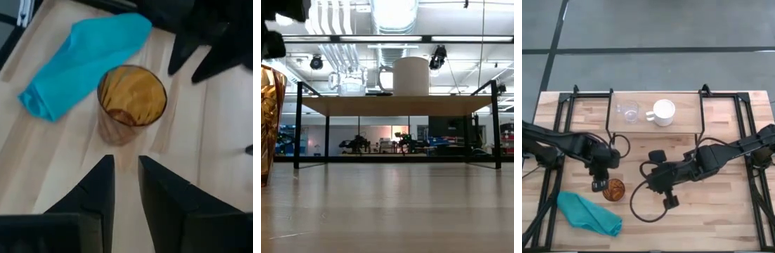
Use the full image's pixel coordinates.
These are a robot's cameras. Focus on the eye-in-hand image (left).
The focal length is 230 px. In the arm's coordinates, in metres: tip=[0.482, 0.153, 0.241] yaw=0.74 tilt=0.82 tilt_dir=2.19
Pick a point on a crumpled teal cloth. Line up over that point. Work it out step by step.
Crumpled teal cloth: at (79, 64)
Spot straight below the gripper: (96, 213)
Error right in the picture: about -0.039 m
Error up in the picture: about 0.250 m
Picture right, in the arm's axes = (cos(yaw), sin(yaw)) = (cos(0.74), sin(0.74)) = (0.738, 0.674)
Picture up, in the arm's axes = (-sin(yaw), cos(yaw)) = (-0.674, 0.738)
Move = error right * picture right + error up * picture up = -0.039 * (0.738, 0.674) + 0.250 * (-0.674, 0.738) = (-0.197, 0.158) m
New position = tip + move = (0.482, 0.153) + (-0.197, 0.158) = (0.285, 0.311) m
Length of the move = sqrt((-0.197)^2 + 0.158^2) = 0.253 m
Lined up before moving (within 0.02 m)? 0.253 >= 0.02, so no
